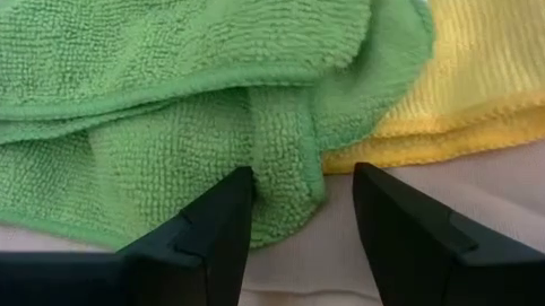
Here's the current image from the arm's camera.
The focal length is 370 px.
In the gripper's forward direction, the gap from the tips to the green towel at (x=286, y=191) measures 0.7 centimetres.
